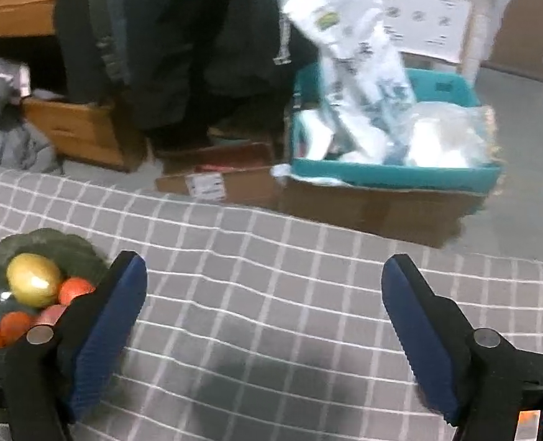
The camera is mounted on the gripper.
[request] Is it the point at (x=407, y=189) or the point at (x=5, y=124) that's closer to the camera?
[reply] the point at (x=407, y=189)
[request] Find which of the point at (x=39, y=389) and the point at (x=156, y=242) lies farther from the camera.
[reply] the point at (x=156, y=242)
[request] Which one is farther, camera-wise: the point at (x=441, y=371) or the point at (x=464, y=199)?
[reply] the point at (x=464, y=199)
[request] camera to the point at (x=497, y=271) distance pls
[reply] 15.8 inches
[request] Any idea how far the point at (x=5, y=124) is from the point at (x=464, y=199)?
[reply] 43.6 inches
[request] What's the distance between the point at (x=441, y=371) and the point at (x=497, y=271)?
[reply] 15.9 inches
